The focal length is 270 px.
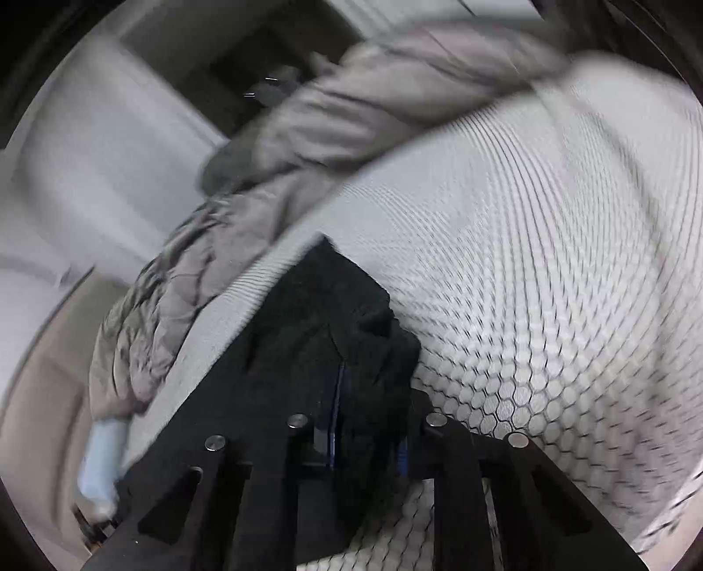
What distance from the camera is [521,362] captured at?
121mm

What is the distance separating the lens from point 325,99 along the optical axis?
14.96 inches

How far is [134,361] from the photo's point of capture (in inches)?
25.89

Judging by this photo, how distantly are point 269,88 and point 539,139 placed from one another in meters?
4.16

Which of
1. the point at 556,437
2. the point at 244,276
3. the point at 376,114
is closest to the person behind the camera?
the point at 556,437

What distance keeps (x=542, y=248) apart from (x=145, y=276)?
1121mm

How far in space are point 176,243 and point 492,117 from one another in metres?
0.84

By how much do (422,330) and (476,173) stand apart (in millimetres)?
180

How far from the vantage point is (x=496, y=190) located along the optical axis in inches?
8.03

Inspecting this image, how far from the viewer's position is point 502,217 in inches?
7.24

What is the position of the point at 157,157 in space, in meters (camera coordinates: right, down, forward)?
(-1.403, -1.026, 1.285)

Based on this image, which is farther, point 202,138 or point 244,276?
point 202,138

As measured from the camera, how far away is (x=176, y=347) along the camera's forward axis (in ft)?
2.14

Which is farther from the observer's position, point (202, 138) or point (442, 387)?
point (202, 138)

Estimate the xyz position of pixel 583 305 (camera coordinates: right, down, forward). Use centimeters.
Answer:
(12.1, 0.0, 11.0)

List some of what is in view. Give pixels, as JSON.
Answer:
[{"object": "pants", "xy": [333, 333]}]

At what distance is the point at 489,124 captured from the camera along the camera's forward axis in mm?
273

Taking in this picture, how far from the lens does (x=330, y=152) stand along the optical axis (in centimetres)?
44.1
